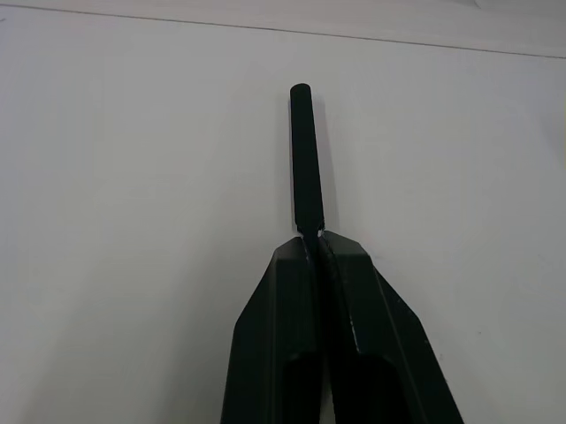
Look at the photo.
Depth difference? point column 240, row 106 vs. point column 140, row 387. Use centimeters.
6.1 centimeters

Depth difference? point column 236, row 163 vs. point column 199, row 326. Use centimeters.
3.3 centimeters

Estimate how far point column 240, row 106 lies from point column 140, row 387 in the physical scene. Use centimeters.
10.4 centimeters

